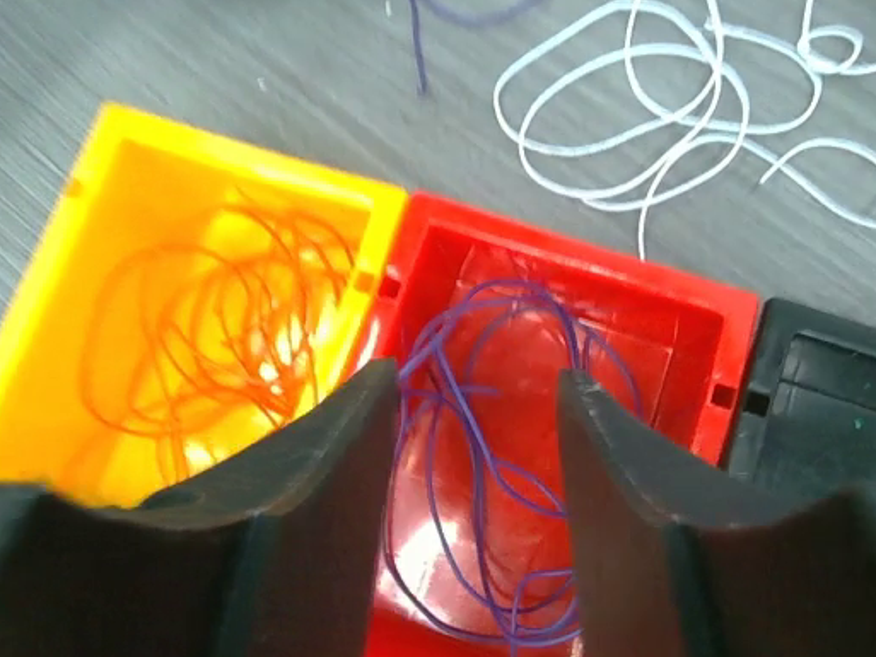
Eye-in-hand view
<question>If we only count the gripper's forward direction, how far is the yellow bin seen at 75,405 from the fingertips?
[A] 2.7 cm
[B] 5.6 cm
[C] 11.5 cm
[D] 1.3 cm</question>
<answer>B</answer>
<question>does the gripper need to shift right to line up with the yellow bin seen at 75,405
[A] Yes
[B] No</question>
<answer>B</answer>
